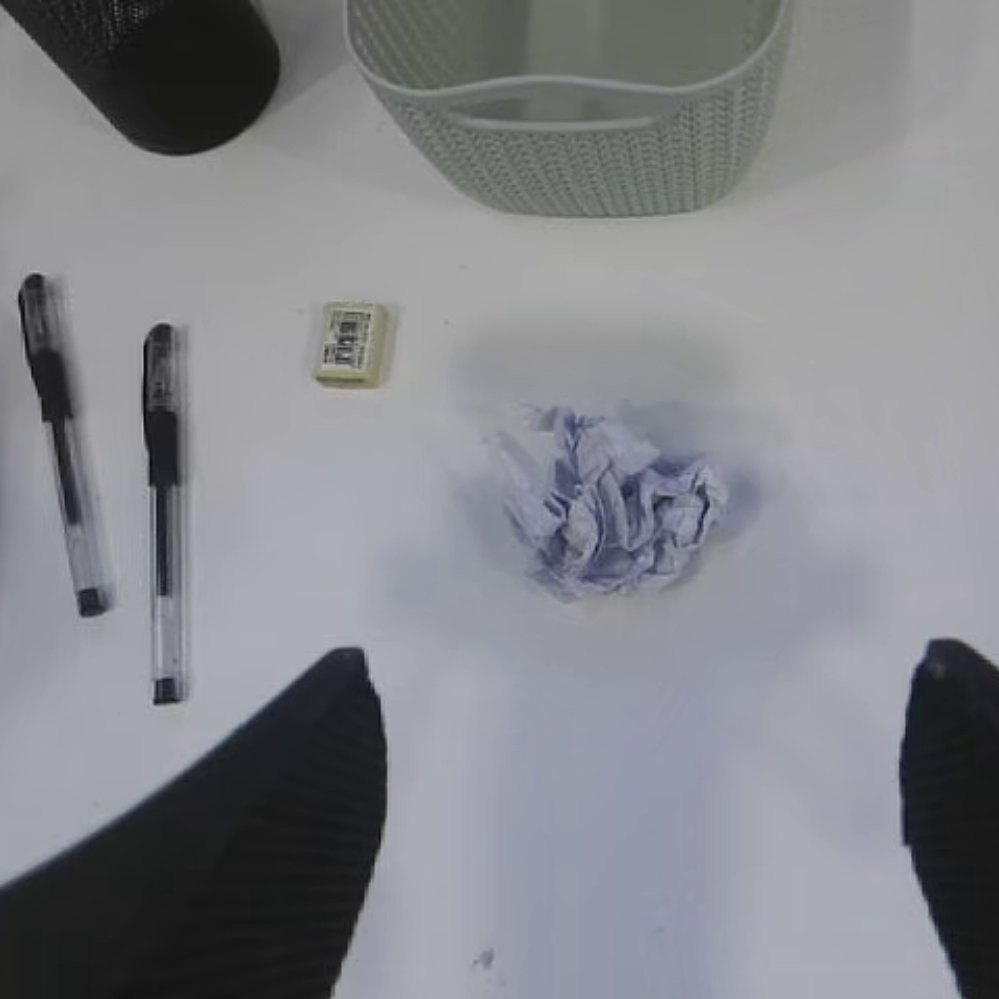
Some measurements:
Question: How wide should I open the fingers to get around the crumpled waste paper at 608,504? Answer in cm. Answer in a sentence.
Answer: For the crumpled waste paper at 608,504, the width is 7 centimeters.

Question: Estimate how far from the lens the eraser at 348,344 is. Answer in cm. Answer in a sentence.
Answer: Measured from the camera, the eraser at 348,344 is 39 centimeters away.

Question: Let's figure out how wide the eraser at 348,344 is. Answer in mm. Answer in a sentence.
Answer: The eraser at 348,344 is approximately 25 millimeters in width.

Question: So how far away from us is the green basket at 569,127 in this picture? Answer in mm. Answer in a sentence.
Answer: In camera coordinates, the green basket at 569,127 has a depth of 335 millimeters.

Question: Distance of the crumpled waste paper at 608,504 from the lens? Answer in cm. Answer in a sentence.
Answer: The camera sees the crumpled waste paper at 608,504 at a depth of 33 centimeters.

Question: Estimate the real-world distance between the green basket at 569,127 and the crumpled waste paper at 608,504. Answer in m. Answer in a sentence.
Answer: A string stretched from the green basket at 569,127 to the crumpled waste paper at 608,504 would measure 0.12 meters.

